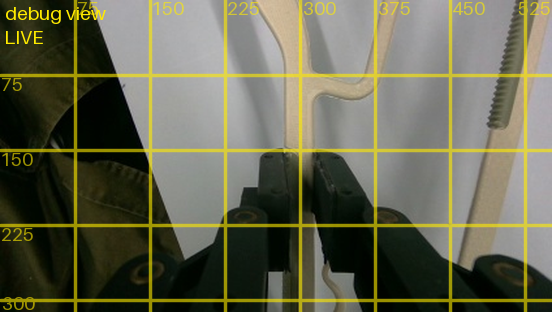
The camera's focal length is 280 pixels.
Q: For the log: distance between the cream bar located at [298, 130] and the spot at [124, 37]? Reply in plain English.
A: Taking depth into account, the cream bar located at [298, 130] and the spot at [124, 37] are 11.8 cm apart.
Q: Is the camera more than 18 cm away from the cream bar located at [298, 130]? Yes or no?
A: no
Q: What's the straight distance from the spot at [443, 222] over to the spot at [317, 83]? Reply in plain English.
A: The direct distance between the spot at [443, 222] and the spot at [317, 83] works out to 10.5 cm.
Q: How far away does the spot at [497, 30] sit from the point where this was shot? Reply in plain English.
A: From the lens, the spot at [497, 30] is about 13.0 cm away.
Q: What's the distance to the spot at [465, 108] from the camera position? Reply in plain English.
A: The depth of the spot at [465, 108] is 13.4 cm.
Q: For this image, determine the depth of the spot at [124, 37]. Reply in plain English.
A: The spot at [124, 37] lies at roughly 14.5 cm from the camera.
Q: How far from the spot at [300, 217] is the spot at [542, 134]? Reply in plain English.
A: The spot at [542, 134] and the spot at [300, 217] sit about 12.9 cm from each other.
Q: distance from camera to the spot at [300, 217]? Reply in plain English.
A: Seen from the camera, the spot at [300, 217] lies at a depth of 8.8 cm.
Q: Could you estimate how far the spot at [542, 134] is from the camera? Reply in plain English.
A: In this image, the depth of the spot at [542, 134] is roughly 13.2 cm.
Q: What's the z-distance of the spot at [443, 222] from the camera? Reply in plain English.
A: The depth of the spot at [443, 222] is 13.8 cm.
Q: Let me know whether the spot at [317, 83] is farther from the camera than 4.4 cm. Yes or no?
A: yes
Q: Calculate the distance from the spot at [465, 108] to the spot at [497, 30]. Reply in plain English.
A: The spot at [497, 30] lies at a distance from the spot at [465, 108] of about 3.8 cm.
